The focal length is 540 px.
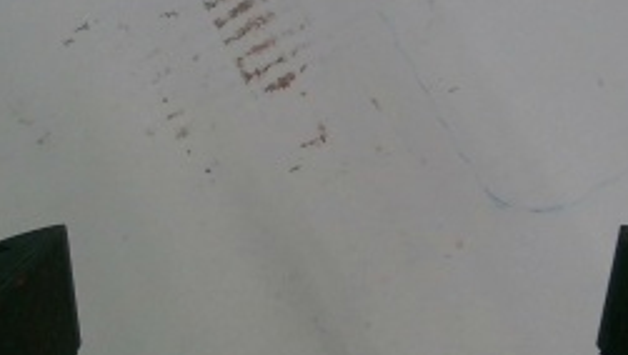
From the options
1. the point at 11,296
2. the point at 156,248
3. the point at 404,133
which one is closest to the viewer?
the point at 11,296

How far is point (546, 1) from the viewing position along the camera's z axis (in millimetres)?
292

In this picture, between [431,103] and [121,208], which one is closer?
[121,208]

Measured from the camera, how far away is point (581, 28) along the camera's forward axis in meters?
0.290

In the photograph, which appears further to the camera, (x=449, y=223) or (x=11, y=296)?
(x=449, y=223)

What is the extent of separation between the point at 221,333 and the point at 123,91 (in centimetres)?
12.8

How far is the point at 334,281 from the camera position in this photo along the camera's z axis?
0.828ft

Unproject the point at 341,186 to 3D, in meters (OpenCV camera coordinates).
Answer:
(0.013, 0.005, 0.263)

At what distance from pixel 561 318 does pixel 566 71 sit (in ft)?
0.404

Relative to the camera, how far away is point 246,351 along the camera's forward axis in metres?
0.243

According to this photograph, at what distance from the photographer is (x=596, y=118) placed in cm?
27.9

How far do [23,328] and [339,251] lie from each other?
7.50 inches

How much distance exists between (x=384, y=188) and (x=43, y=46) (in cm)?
18.4

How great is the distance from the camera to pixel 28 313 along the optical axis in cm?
7.5

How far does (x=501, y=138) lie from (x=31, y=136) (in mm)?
230

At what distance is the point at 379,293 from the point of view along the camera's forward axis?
253 mm

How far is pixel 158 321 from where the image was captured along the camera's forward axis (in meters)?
0.243

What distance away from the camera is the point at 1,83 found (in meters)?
0.264

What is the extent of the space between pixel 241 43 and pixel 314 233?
0.336 feet

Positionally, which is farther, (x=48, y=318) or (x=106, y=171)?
(x=106, y=171)

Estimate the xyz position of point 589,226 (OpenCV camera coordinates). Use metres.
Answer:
(0.132, 0.024, 0.266)

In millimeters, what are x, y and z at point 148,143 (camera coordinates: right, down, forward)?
(-81, -16, 262)

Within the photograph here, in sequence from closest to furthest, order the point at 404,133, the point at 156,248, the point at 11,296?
the point at 11,296 < the point at 156,248 < the point at 404,133
